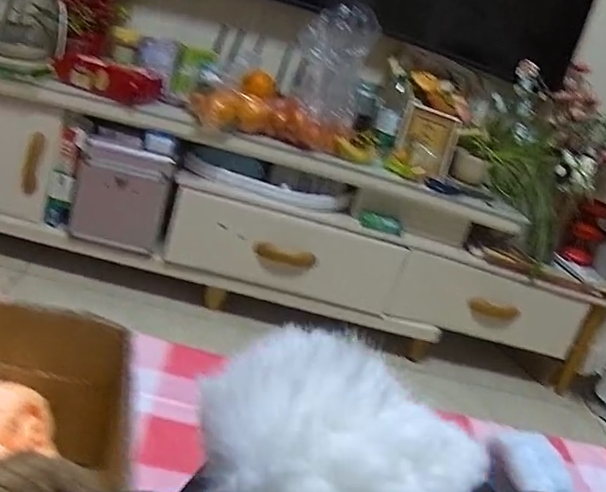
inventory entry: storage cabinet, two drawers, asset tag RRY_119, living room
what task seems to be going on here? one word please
unclear

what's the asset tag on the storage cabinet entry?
it's RRY_119

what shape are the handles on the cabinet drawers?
they're elongated bars with a slight curve.

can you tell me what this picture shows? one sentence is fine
a tilted, slightly blurry view of a living room with a fluffy white object up close, a cardboard box on a pink and white checked cloth, and a cluttered white tv cabinet behind.

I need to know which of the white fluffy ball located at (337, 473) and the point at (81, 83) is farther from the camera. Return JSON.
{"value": "point at (81, 83)"}

